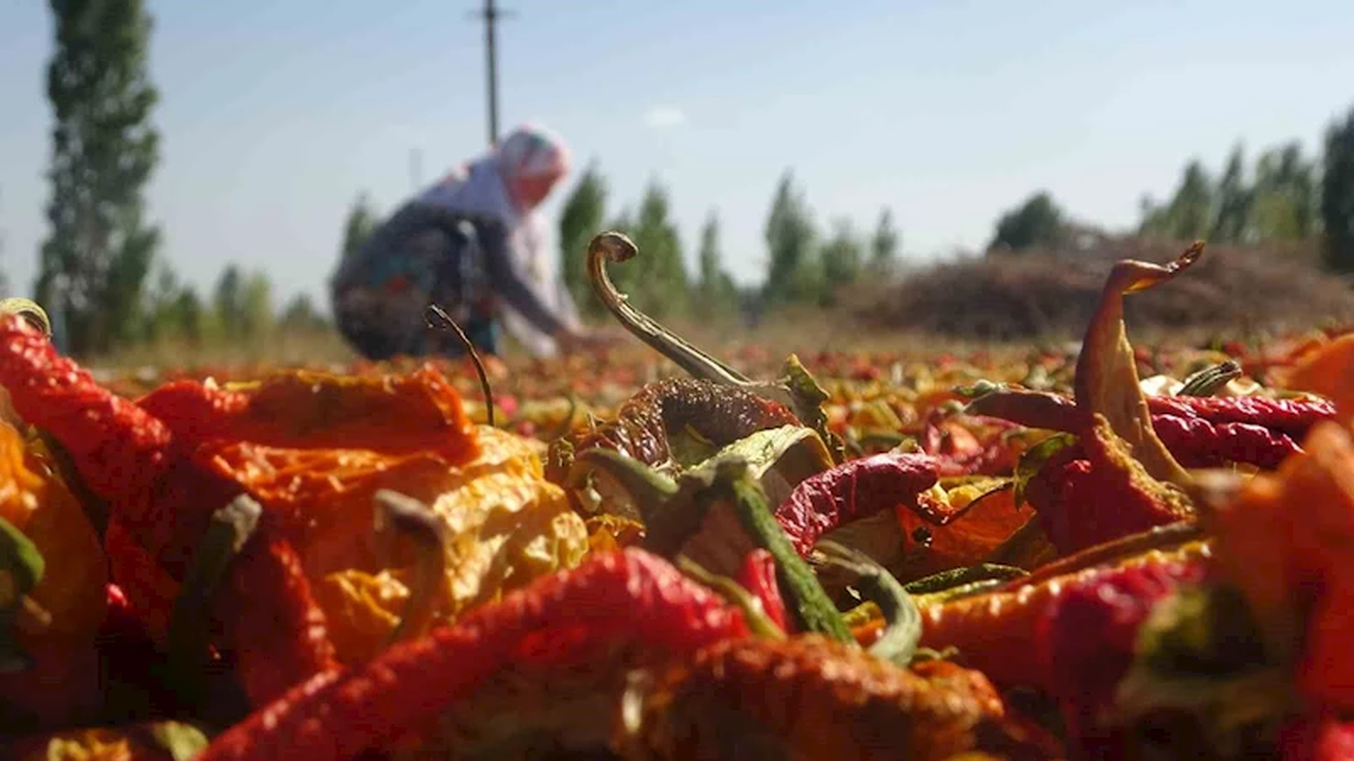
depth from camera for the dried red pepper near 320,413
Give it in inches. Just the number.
15.9
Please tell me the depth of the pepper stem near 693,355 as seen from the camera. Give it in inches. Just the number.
19.2
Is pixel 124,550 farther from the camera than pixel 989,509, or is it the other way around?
pixel 989,509
